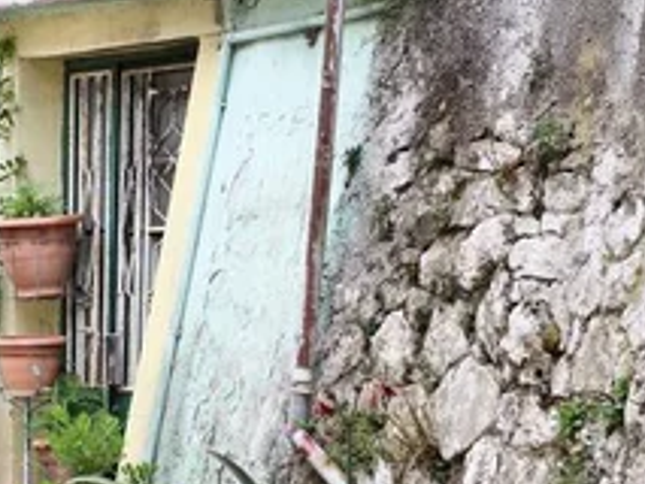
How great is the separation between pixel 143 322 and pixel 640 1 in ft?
10.6

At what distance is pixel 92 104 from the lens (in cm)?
1088

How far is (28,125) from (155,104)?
0.65m

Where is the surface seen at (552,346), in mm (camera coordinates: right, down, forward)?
(695, 317, 7913)

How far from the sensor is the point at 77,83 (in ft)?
36.0

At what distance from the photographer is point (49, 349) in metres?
10.5

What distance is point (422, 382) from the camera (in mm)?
8474

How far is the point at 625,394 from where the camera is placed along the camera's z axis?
7.52 m

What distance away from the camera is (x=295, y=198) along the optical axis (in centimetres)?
930

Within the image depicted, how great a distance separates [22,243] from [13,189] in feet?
1.37

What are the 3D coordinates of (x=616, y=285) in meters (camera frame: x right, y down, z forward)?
(0.86, 0.13, 7.69)

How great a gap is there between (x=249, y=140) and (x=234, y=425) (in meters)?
1.07

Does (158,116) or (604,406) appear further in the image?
(158,116)

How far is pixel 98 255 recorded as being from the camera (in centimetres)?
1073

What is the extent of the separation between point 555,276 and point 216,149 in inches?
85.4

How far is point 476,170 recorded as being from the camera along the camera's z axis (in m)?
8.47

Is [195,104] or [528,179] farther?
[195,104]

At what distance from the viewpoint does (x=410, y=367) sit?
8.54 metres

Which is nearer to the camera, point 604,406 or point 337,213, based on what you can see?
point 604,406

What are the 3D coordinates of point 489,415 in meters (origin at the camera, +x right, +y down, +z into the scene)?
(0.52, 0.54, 8.12)

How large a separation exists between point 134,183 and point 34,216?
0.44 meters
